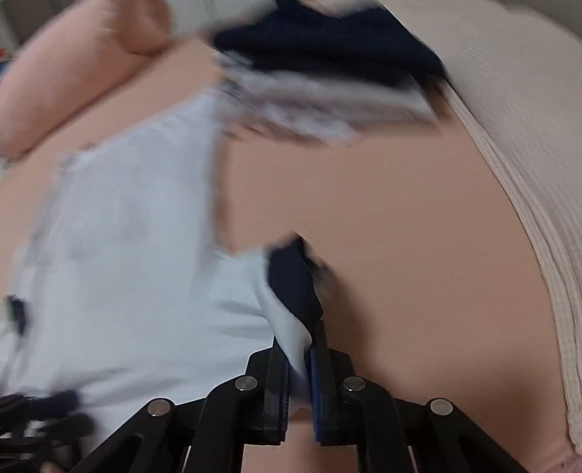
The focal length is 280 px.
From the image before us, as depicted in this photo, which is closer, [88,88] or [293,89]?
[293,89]

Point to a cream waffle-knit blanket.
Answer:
(574,187)

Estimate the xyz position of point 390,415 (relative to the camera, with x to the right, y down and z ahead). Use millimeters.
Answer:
(26, 46, 59)

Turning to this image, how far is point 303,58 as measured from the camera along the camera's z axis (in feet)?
0.854

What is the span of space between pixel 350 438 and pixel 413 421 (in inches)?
0.71

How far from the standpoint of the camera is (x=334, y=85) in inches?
10.11

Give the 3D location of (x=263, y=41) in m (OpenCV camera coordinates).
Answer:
(-0.030, -0.211, 0.251)

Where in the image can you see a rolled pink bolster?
(67, 71)

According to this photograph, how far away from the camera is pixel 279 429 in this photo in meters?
0.062

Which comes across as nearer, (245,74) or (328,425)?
(328,425)

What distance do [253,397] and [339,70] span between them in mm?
299

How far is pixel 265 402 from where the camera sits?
2.73 inches

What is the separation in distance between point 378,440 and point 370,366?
114 mm

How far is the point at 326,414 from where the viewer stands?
0.065 m

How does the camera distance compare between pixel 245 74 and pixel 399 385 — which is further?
pixel 245 74

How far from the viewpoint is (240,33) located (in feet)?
0.835

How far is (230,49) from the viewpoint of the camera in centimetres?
26.1

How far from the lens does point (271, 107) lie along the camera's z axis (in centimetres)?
28.0
